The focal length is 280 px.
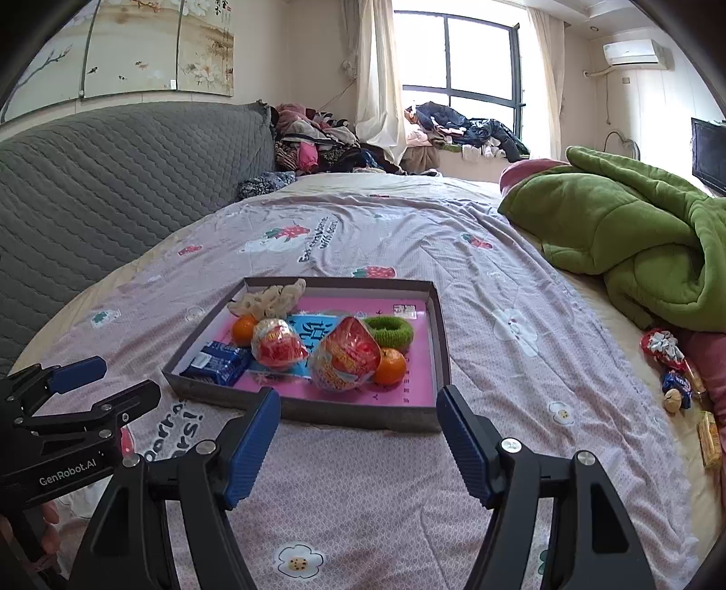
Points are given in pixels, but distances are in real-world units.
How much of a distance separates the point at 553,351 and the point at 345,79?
284.9 centimetres

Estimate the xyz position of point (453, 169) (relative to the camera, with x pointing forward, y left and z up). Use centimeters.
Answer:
(239.6, -93.7, 149.0)

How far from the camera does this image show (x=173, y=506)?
15.6 centimetres

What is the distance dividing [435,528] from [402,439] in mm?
87

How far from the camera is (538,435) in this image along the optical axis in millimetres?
207

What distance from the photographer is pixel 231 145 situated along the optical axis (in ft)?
3.700

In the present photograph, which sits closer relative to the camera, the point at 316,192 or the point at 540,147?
the point at 316,192

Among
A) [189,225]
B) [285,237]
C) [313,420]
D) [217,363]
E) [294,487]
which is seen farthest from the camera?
[189,225]

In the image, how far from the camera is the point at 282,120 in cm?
160.0

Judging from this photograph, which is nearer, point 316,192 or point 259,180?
point 316,192

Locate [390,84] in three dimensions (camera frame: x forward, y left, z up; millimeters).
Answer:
(1826, -272, 2083)

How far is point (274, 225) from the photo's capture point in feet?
2.300

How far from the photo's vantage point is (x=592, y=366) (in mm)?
257

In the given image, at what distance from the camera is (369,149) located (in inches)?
78.77

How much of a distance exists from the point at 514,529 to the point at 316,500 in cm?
17.3

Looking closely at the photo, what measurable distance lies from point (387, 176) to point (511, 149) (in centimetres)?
177.8

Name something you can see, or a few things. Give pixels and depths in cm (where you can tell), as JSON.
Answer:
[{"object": "cream scrunchie", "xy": [268, 300], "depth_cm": 32.8}, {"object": "green hair tie", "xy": [390, 334]}, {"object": "crumpled green blanket", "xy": [635, 236]}, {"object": "blue snack packet", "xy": [218, 363], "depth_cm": 27.0}, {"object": "pink floor", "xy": [421, 363], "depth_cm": 29.5}]

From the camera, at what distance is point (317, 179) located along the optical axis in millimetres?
1464
